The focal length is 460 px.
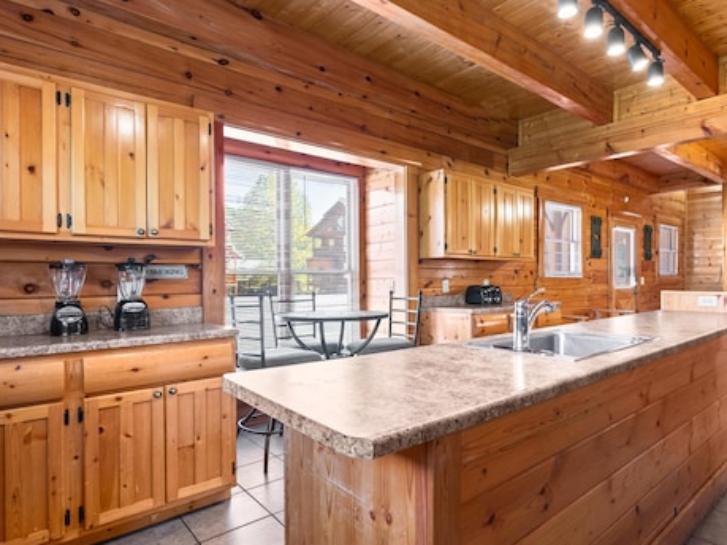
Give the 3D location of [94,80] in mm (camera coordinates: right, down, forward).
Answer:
(-1450, -1042, 2760)

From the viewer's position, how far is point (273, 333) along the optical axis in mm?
4053

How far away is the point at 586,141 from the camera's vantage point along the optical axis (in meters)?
4.21

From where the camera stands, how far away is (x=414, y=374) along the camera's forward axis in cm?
136

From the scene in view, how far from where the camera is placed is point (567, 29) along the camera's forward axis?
3135 millimetres

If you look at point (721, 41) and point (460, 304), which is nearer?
point (721, 41)

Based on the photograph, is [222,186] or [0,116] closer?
[0,116]

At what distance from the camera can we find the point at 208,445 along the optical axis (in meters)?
2.46

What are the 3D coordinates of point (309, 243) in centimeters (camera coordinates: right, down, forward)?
(-49, -27, 453)

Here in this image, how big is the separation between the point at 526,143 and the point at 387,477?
4.55m

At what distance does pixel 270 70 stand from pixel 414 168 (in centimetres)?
146

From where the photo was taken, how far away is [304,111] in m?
3.54

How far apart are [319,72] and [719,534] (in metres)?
3.77

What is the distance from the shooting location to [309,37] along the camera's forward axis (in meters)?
3.53

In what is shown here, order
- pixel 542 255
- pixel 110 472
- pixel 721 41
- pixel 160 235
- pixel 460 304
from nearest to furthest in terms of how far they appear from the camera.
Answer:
pixel 110 472
pixel 160 235
pixel 721 41
pixel 460 304
pixel 542 255

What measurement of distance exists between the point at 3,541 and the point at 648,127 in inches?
192

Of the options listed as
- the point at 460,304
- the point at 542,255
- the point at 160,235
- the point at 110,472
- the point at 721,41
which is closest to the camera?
the point at 110,472

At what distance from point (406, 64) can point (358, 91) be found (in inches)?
18.8

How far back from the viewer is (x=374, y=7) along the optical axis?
2.44m

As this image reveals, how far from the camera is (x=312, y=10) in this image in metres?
3.23

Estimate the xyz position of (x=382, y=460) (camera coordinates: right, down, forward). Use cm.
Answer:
(5, 45, 108)

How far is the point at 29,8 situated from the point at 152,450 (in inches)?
91.2
